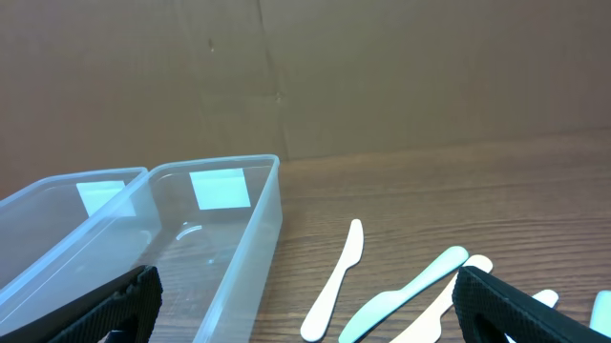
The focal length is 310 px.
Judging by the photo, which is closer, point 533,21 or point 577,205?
point 577,205

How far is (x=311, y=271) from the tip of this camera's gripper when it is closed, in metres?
0.270

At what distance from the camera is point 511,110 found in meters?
0.560

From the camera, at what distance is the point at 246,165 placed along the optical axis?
42.7 centimetres

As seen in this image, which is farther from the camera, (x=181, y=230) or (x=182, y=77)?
(x=182, y=77)

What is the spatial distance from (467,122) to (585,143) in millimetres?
185

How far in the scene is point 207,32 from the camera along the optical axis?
1.782 ft

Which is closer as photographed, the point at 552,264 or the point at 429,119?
the point at 552,264

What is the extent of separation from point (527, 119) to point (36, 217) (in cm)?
83.1

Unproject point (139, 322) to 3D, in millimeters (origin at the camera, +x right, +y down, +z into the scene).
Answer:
(-45, 42, 85)

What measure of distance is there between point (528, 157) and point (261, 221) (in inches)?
18.22

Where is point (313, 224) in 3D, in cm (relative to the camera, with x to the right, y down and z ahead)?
(1.5, 7.6, 43.3)

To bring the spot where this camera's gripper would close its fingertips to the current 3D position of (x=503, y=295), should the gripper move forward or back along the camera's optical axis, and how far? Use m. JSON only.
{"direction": "back", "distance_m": 0.022}

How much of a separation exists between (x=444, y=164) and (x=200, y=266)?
1.369 feet

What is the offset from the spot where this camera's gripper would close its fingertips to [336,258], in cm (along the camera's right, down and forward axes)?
(4.0, 6.9, 26.9)

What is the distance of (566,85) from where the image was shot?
53.3 cm

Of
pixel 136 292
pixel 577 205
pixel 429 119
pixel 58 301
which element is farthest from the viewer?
pixel 429 119

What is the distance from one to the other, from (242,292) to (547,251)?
1.039 feet

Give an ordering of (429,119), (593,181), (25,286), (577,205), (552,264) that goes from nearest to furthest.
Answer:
(25,286)
(552,264)
(577,205)
(593,181)
(429,119)

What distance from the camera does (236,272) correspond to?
23.1 centimetres

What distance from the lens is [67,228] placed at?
49.9 centimetres

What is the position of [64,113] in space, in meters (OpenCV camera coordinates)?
(-0.494, -0.117, 0.636)

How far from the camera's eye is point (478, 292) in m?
0.082

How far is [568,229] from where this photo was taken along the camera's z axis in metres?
0.348

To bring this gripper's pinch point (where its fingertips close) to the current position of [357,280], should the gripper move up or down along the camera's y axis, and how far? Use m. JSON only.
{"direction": "down", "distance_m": 0.083}

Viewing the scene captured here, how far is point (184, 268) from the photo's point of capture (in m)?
0.388

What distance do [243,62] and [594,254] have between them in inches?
21.68
